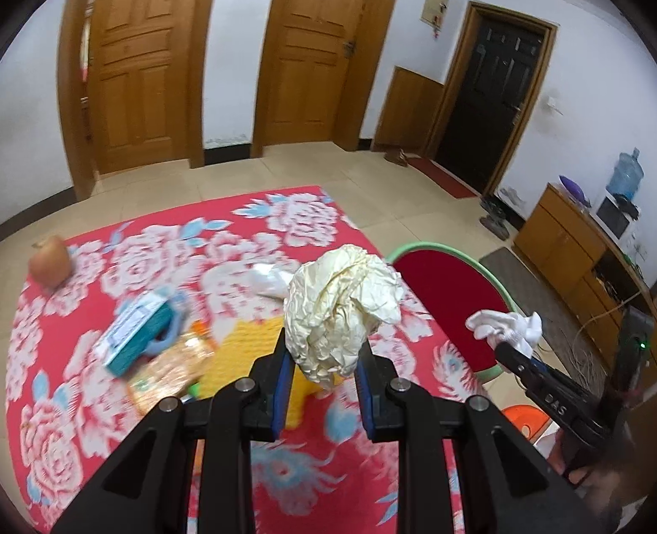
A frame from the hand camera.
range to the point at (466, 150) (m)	2.23
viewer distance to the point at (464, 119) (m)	2.11
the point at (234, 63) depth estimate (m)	1.15
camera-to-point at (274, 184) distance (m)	1.51
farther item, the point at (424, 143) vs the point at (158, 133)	point at (424, 143)
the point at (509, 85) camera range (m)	1.54
